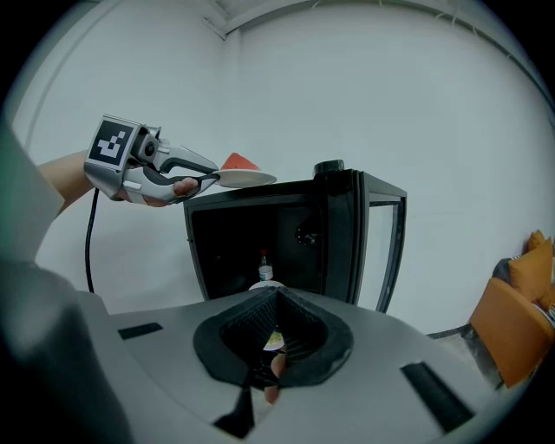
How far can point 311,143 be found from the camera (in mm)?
544

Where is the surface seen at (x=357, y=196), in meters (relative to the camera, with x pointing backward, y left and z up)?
(-0.123, -0.083, 0.029)

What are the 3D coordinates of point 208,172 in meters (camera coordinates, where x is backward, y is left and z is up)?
(-0.197, 0.118, 0.087)

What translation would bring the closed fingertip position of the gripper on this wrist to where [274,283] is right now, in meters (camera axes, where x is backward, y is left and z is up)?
(-0.429, 0.011, -0.204)

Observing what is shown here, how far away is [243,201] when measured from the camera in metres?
0.239

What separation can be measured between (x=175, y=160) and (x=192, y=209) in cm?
16.3

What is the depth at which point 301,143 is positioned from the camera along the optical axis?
560 millimetres

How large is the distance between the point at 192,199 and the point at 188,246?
42.6 cm

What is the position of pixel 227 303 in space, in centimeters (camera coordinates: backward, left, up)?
(-7.1, 3.1, -4.9)

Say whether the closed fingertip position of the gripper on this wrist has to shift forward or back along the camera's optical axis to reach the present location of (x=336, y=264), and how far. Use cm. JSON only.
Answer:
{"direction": "forward", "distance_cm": 4.9}

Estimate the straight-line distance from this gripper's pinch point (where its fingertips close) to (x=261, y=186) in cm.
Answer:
16.7

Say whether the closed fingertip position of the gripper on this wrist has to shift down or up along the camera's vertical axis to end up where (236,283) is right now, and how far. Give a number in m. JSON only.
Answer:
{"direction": "down", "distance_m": 0.170}

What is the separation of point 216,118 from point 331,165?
0.938 meters

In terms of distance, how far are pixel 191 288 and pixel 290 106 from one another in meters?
1.090

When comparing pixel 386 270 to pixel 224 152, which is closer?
pixel 386 270

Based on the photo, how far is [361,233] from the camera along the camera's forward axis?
0.419 feet

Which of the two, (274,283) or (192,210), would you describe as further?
(274,283)

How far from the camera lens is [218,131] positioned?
2.298 feet

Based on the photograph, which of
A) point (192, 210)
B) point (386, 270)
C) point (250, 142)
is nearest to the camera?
point (192, 210)

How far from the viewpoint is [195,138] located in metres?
0.573

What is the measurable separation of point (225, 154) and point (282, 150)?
358 millimetres

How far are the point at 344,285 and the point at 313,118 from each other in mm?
695

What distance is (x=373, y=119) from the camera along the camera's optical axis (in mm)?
418

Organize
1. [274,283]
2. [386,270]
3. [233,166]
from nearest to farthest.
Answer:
[233,166]
[386,270]
[274,283]

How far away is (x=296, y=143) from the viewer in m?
0.568

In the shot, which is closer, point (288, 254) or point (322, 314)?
point (322, 314)

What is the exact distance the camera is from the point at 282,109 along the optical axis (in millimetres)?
556
